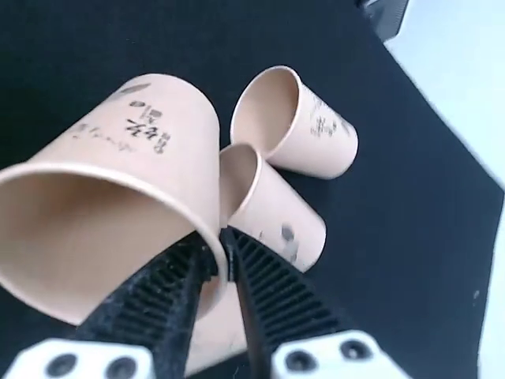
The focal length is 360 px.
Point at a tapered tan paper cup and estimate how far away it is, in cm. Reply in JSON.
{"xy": [302, 137], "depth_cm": 25.6}
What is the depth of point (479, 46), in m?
0.735
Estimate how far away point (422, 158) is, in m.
0.415
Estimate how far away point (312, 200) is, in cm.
32.4
